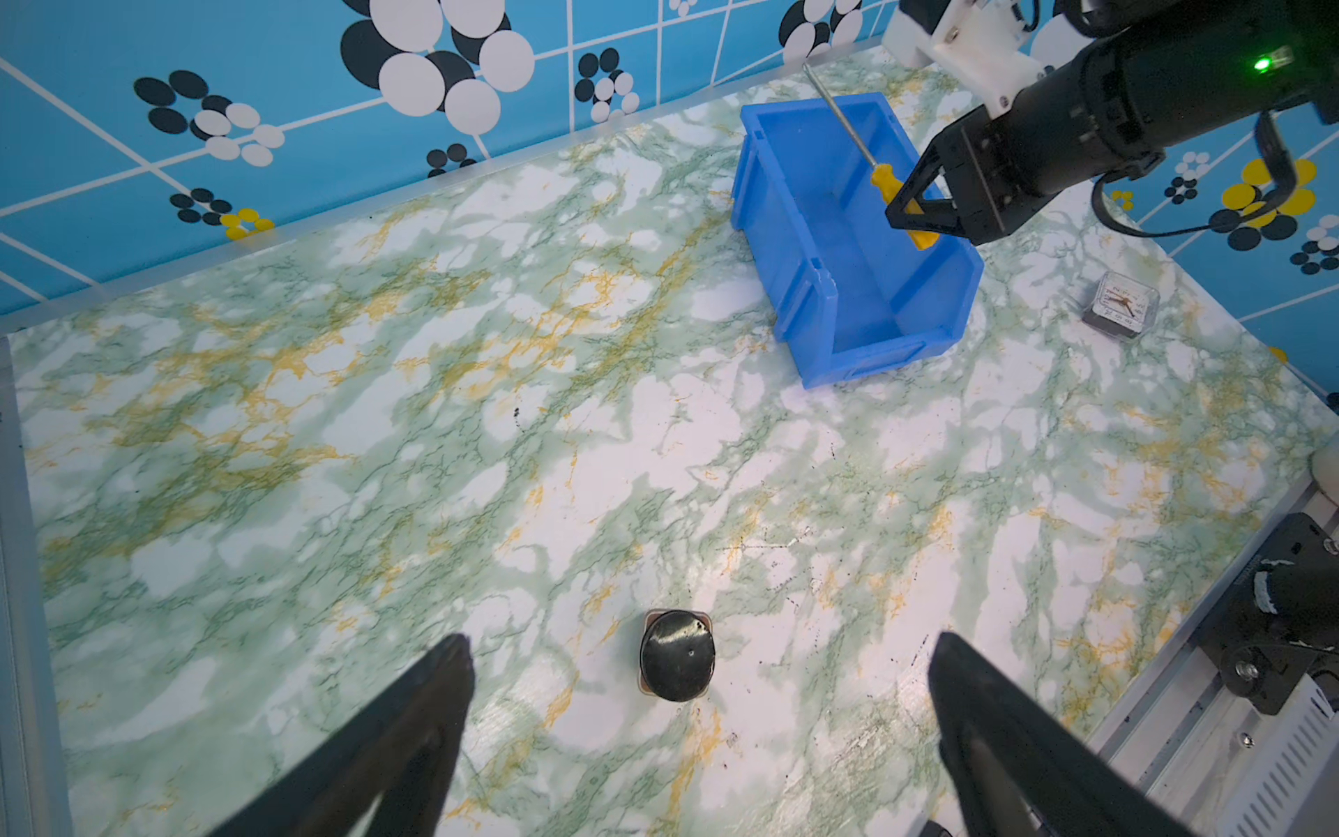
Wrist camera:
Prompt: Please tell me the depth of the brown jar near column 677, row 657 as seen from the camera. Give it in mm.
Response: Depth: 264 mm.

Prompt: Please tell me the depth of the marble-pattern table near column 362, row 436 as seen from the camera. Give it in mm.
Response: Depth: 390 mm.

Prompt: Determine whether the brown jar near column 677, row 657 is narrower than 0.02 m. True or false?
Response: false

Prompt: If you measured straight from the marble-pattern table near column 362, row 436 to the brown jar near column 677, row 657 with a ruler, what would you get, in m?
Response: I'd say 0.312 m.

